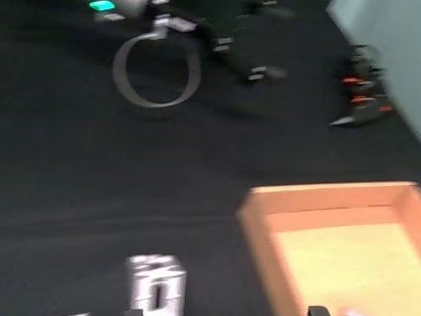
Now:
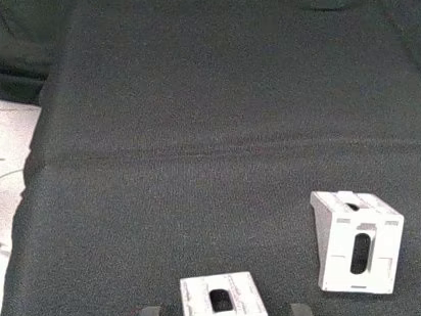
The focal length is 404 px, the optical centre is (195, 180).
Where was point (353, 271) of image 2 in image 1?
[152, 308]
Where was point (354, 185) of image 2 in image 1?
[158, 250]
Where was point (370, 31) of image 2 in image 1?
[178, 138]
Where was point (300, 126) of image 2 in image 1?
[125, 208]
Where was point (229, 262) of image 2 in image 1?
[68, 308]
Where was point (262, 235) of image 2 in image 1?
[92, 288]
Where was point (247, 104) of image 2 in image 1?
[87, 191]
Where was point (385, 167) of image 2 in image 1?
[179, 236]
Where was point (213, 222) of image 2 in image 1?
[57, 280]
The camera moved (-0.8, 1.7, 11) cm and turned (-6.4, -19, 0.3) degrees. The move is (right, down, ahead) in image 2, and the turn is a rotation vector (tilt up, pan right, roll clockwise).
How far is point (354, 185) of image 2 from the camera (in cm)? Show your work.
In image 1: (158, 250)
Lens distortion: small
With the camera's turn undone = (158, 250) rotated by (6.4, 19, -0.3) degrees = (294, 205)
Shift in x = 294 - 354 = -60 px
Pixels from centre = 294 - 195 = 99 px
Depth = (focal length * move right - pixels from centre * move ahead) / shift = (404 * (-0.8) - 99 * 11) / (-60) = (-323.2 - 1089) / (-60) = -1412.2 / (-60) = 23.5 cm
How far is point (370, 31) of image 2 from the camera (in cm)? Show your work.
In image 1: (178, 138)
Lens distortion: small
With the camera's turn undone = (178, 138) rotated by (6.4, 19, -0.3) degrees = (316, 88)
Shift in y = 88 - 31 = 57 px
Pixels from centre = 88 - 180 = -92 px
Depth = (focal length * move down - pixels from centre * move ahead) / shift = (404 * 1.7 - (-92) * 11) / 57 = (686.8 - (-1012)) / 57 = 1698.8 / 57 = 29.8 cm
